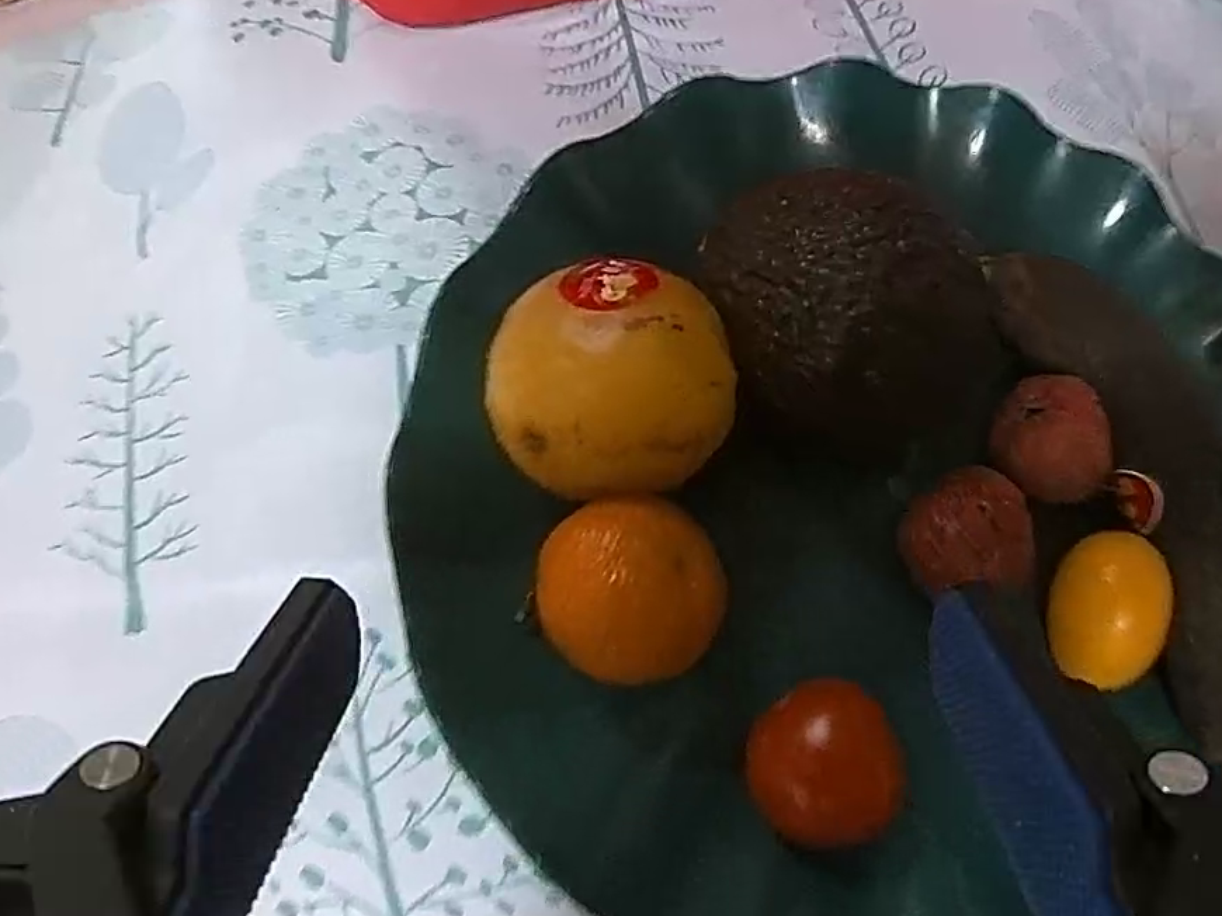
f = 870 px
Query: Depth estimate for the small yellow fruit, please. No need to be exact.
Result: 167 mm
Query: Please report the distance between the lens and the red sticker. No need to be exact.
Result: 172 mm
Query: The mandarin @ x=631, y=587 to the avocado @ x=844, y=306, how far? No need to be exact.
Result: 69 mm
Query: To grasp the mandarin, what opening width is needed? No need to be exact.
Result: 41 mm
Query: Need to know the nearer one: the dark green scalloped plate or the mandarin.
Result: the mandarin
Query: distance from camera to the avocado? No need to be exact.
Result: 166 mm
